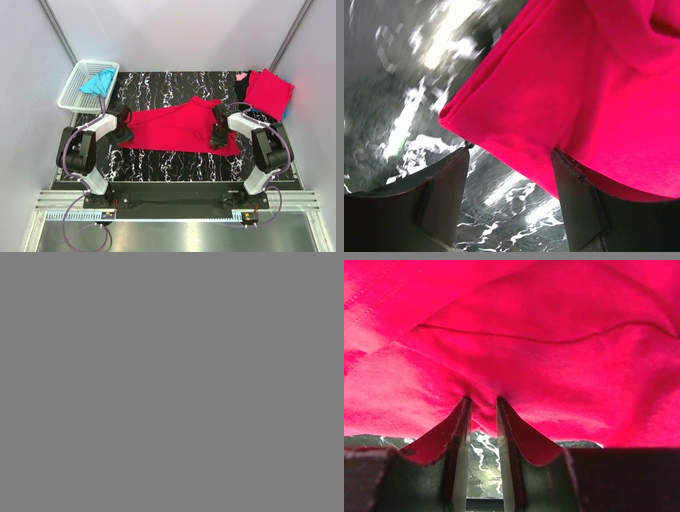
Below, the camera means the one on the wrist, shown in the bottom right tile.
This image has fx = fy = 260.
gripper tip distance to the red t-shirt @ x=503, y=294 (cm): 7
